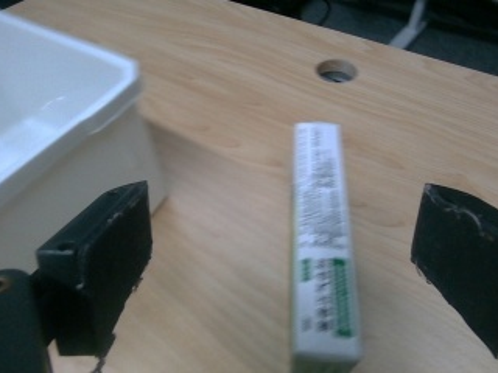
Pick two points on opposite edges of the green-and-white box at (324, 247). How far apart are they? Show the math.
Real size ~ 2.7 cm
Opposite edges: (293, 247), (349, 247)
Size in pixels = 349 - 293 = 56 px
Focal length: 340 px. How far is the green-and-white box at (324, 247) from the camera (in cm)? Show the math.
Distance from the camera = focal length * real size / size in pixels = 340 * 2.7 / 56 = 16.4 cm
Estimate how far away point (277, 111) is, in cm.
37.1
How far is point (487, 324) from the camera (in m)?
0.070
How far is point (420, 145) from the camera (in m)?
0.330
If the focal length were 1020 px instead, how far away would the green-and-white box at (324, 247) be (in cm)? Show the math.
Distance from the camera = focal length * real size / size in pixels = 1020 * 2.7 / 56 = 49.2 cm
